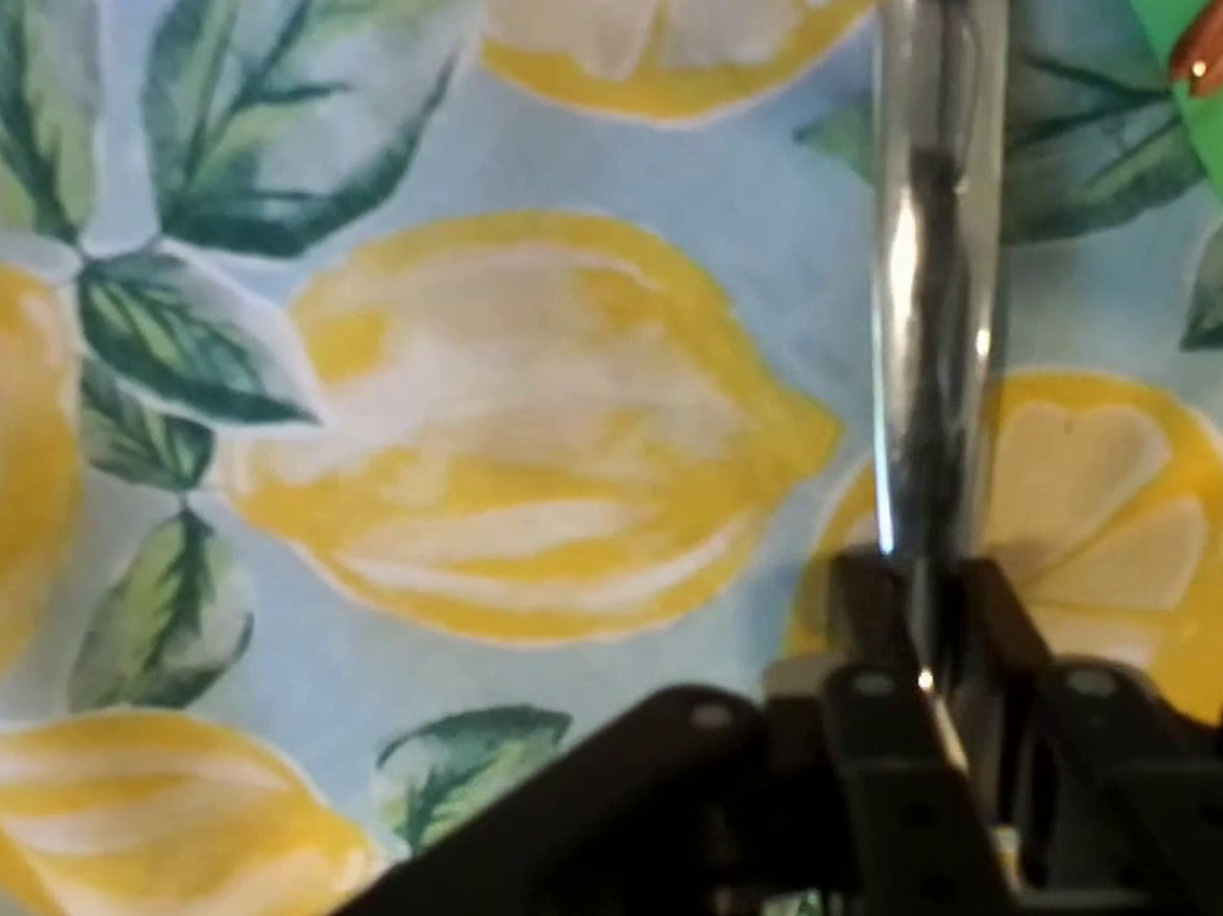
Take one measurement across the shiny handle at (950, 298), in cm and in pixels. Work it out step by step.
Real size ≈ 1.5 cm
Opposite edges: (876, 296), (993, 300)
Size in the image = √((993 - 876)² + (300 - 296)²) = 117 px
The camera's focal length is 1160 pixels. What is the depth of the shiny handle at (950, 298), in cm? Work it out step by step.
Distance = focal length · real size / size in the image = 1160 · 1.5 / 117 = 14.9 cm
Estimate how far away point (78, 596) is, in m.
0.176
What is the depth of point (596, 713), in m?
0.187
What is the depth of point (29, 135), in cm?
15.6
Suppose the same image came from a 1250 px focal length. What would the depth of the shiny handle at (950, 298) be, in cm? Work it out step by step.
Distance = focal length · real size / size in the image = 1250 · 1.5 / 117 = 16.0 cm
